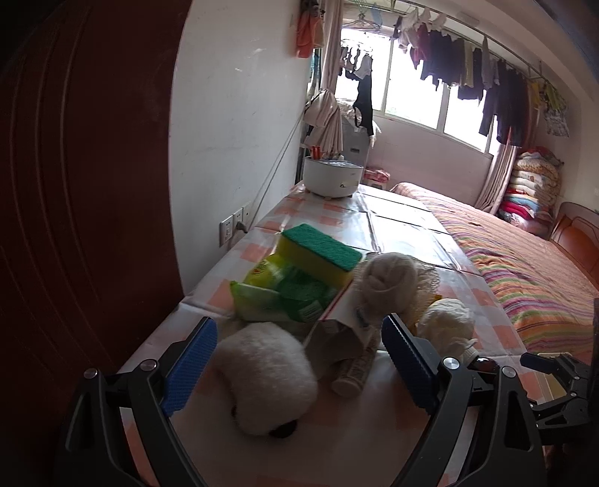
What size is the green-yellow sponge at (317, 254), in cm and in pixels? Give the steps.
Physical size ≈ 8.6 cm
Edges: (281, 235), (350, 271)
Size in pixels = √((350 - 281)² + (271 - 235)²) = 78 px
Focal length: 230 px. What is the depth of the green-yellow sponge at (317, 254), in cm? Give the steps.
Depth = focal length · physical size / size in pixels = 230 · 8.6 / 78 = 25.4 cm
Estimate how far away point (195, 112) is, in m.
0.422
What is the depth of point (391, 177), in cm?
251.0
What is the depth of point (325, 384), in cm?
19.6
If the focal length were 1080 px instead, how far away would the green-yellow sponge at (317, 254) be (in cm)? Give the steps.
Depth = focal length · physical size / size in pixels = 1080 · 8.6 / 78 = 119.1 cm
